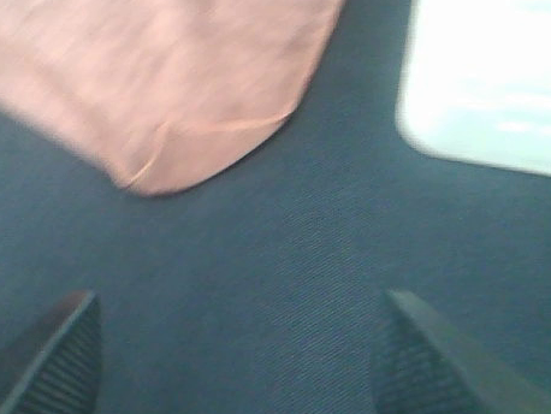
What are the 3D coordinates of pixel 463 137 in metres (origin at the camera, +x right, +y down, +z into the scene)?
(0.117, -0.043, 0.383)

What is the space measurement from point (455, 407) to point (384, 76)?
369mm

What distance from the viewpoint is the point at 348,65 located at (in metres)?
0.44

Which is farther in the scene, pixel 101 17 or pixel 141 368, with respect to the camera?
pixel 101 17

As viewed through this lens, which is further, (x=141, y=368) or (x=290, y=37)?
(x=290, y=37)

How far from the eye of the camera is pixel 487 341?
354 mm

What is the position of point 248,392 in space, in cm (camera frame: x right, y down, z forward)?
(-1.5, 10.2, 33.6)

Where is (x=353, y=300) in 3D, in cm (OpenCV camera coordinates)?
(4.5, 5.5, 36.1)

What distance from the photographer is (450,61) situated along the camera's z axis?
33.0 cm

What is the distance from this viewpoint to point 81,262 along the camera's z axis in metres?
0.37

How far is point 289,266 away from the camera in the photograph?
14.55 inches

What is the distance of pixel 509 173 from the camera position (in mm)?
403

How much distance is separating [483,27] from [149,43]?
24.6 cm

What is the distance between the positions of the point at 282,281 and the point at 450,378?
0.27 m

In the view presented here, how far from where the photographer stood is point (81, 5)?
46.3cm

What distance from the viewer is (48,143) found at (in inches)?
15.89

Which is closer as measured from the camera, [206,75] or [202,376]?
[202,376]

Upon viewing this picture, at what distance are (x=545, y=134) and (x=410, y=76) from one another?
85 millimetres

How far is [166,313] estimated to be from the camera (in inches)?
13.94

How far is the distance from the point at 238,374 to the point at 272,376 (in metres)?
0.02

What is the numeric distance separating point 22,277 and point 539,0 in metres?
0.32
